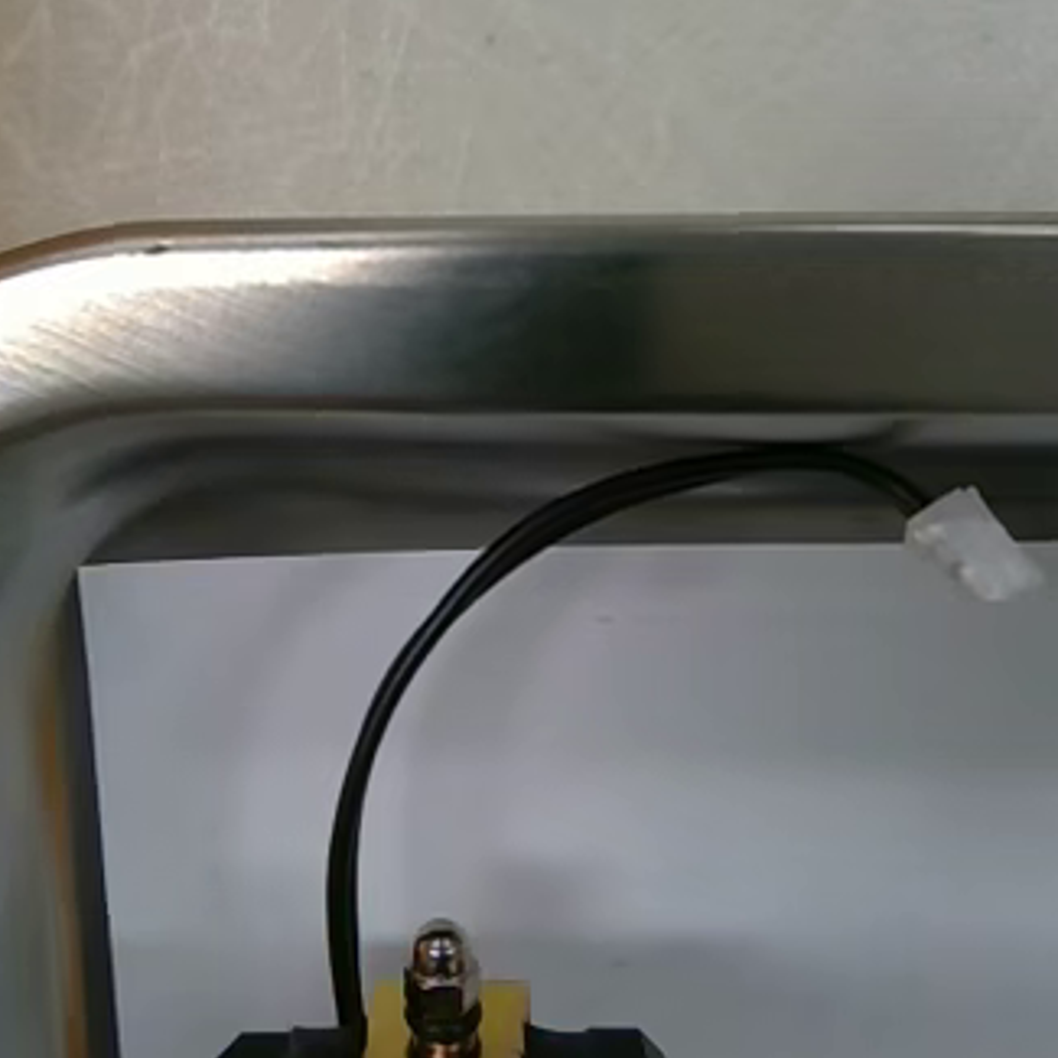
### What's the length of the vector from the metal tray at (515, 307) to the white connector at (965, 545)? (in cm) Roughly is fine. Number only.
5

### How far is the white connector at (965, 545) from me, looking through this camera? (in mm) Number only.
112

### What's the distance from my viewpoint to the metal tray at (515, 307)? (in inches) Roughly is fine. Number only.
3

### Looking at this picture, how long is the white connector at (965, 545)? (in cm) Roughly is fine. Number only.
1

